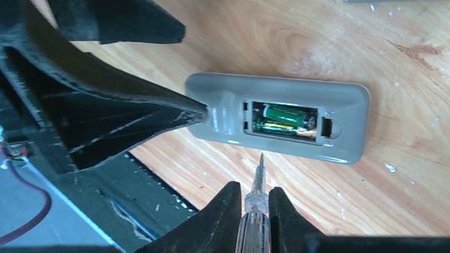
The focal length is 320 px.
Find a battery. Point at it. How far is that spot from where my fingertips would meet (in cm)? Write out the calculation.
Where the fingertips would meet: pixel (254, 191), depth: about 14.9 cm
Battery: pixel (289, 115), depth: about 20.1 cm
Forward = object depth - fingertip depth = 20.1 - 14.9 = 5.2 cm
Right of the fingertips: about 2.0 cm
Down from the fingertips: about -4.0 cm
Straight-line distance = sqrt(forward^2 + right^2 + down^2) = sqrt(5.2^2 + 2.0^2 + (-4.0)^2) = 6.9 cm
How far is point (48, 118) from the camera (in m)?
0.126
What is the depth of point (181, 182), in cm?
29.3
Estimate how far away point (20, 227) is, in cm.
47.2
